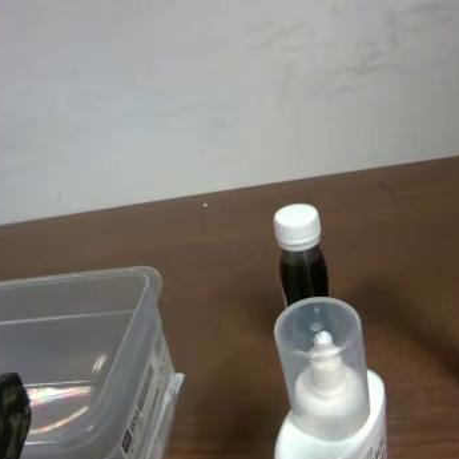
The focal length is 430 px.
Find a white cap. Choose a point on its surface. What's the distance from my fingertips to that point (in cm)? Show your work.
Where the fingertips would meet: pixel (234, 396), depth ≈ 9.5 cm
White cap: pixel (297, 217), depth ≈ 28.7 cm
Ahead = object depth − fingertip depth = 28.7 − 9.5 = 19.2 cm
Right of the fingertips ≈ 4.1 cm
Down from the fingertips ≈ -4.8 cm
Distance = √(ahead² + right² + down²) = √(19.2² + 4.1² + (-4.8)²) = 20.2 cm
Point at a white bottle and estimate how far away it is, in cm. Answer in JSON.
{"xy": [333, 441], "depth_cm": 16.3}
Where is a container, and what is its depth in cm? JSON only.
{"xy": [67, 330], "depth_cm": 32.0}
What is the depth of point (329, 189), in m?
0.573
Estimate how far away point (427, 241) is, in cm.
42.6
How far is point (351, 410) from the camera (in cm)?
16.1
